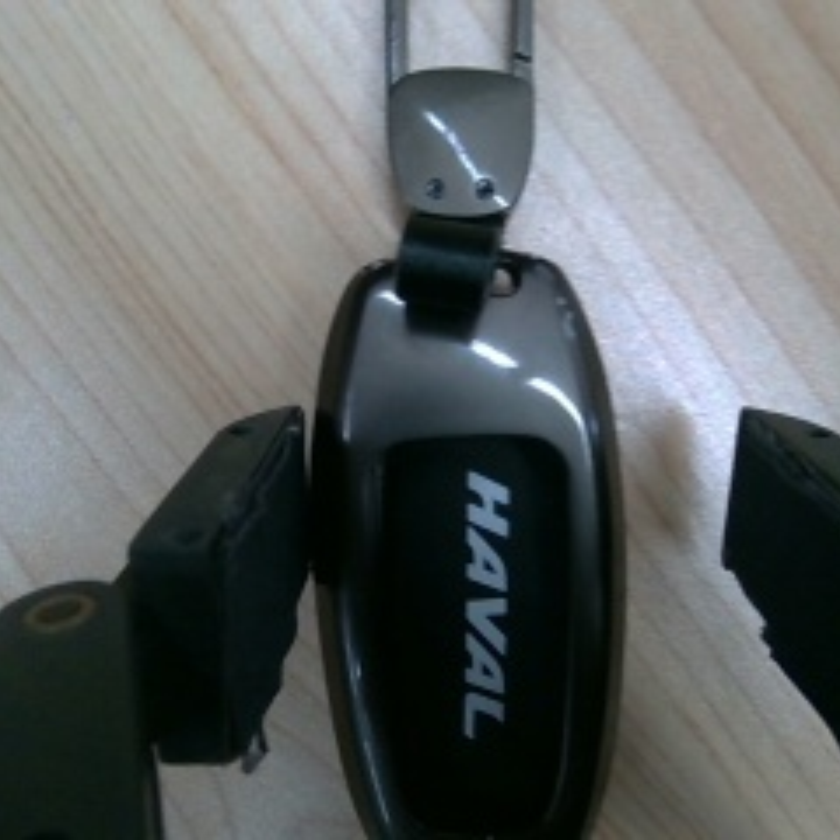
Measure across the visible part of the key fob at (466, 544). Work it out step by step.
True span ≈ 3.9 cm
Endpoints: (313, 544), (621, 544)
Apparent span = 621 − 313 = 308 px
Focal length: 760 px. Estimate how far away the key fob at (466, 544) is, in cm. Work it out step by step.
Depth = focal length × true span ÷ apparent span = 760 × 3.9 ÷ 308 = 9.6 cm
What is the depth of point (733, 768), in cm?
11.7
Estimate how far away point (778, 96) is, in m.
0.12
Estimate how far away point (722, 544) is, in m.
0.11
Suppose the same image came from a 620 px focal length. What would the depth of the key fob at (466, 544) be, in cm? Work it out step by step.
Depth = focal length × true span ÷ apparent span = 620 × 3.9 ÷ 308 = 7.9 cm
